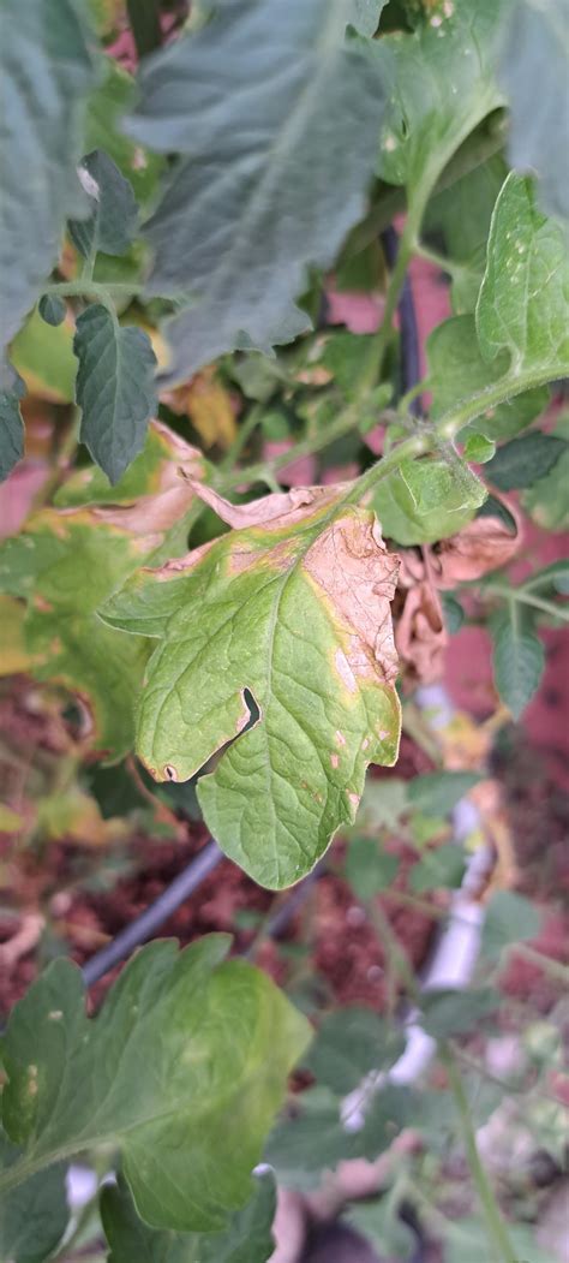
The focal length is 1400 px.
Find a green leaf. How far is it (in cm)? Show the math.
Pixel: (279, 665)
Endpoints: (264, 885), (279, 494)
Size in pixels = √((279 − 264)² + (885 − 494)²) = 391 px
Physical size ≈ 8.5 cm
Depth = focal length × physical size ÷ size in pixels = 1400 × 8.5 ÷ 391 = 30.4 cm
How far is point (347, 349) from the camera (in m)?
0.389
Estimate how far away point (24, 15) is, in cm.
22.3
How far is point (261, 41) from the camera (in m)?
0.230
